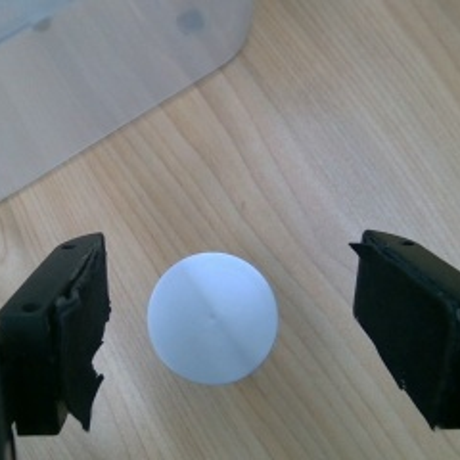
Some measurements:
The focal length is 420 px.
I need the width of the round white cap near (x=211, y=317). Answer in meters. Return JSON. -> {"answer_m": 0.040}
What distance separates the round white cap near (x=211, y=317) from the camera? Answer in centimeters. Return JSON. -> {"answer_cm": 12.7}
